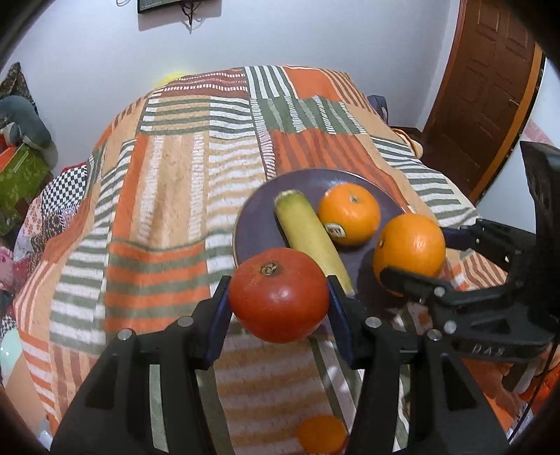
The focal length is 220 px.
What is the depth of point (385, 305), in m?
0.174
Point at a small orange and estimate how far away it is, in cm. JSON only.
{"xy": [349, 214], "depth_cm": 18.6}
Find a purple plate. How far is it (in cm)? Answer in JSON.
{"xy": [257, 232], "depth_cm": 20.8}
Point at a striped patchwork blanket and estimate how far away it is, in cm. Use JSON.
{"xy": [125, 240], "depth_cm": 17.1}
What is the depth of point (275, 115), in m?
0.348
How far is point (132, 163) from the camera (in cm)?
22.4
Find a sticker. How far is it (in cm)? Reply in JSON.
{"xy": [335, 229], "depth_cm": 19.0}
